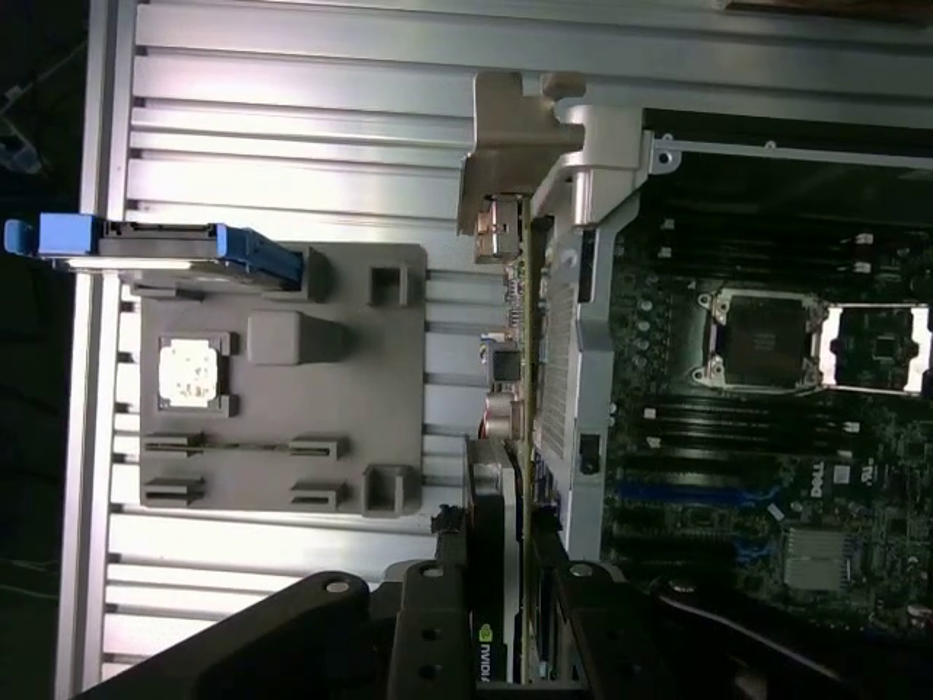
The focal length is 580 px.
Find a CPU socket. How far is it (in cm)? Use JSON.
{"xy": [763, 334], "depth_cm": 42.2}
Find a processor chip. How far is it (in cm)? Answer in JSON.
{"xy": [185, 360], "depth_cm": 42.7}
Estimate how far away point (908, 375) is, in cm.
38.1
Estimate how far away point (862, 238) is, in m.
0.41
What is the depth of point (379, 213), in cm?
44.3
